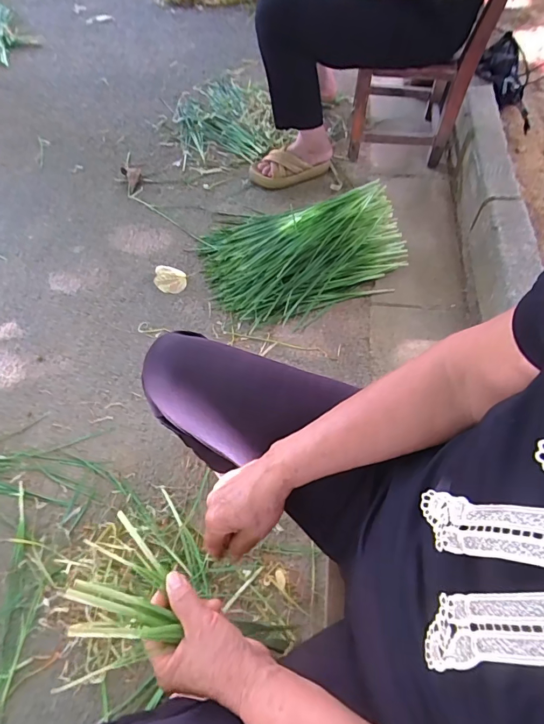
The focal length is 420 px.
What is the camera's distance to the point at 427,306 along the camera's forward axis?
42.00 inches

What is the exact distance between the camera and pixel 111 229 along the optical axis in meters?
1.191

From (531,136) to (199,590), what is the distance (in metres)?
1.756

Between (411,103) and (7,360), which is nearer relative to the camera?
(7,360)

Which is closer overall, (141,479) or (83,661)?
(83,661)

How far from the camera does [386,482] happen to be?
1.293ft

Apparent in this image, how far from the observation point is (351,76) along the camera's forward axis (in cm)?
146.6

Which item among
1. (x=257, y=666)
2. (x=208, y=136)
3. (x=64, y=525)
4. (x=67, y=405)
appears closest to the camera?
(x=257, y=666)

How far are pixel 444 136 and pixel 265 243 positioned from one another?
0.736 meters

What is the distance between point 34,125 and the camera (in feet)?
4.898

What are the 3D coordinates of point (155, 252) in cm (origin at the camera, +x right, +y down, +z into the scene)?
(-31.5, -29.9, 114.6)

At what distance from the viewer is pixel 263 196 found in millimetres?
1265

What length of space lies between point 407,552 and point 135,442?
67.2 cm

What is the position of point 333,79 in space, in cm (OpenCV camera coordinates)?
(21.3, -97.7, 145.5)

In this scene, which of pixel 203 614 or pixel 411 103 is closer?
pixel 203 614

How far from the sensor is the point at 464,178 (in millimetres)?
1275

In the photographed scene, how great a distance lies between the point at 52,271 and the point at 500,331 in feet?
3.707

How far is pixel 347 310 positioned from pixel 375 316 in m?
0.070

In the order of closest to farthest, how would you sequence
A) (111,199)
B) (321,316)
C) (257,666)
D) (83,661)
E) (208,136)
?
(257,666) → (83,661) → (321,316) → (111,199) → (208,136)

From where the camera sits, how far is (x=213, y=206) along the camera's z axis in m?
1.237

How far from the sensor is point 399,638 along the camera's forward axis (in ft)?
0.980

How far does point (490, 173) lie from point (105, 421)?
1161 mm

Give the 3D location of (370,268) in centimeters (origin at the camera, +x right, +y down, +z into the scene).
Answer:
(25.2, -23.8, 107.4)
